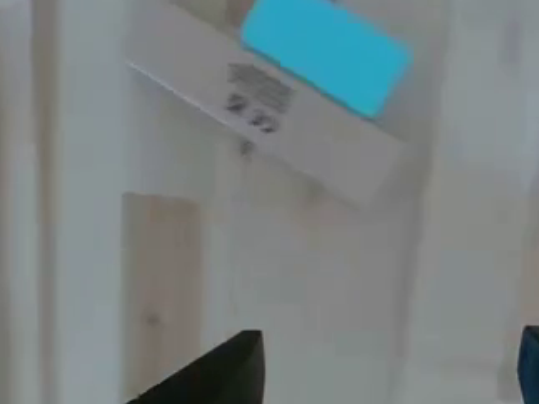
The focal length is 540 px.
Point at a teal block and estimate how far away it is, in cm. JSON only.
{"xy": [326, 44], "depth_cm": 20.4}
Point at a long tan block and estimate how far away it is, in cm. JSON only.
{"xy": [276, 111], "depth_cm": 21.2}
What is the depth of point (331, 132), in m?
0.211
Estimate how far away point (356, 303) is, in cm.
23.9
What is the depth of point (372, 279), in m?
0.236
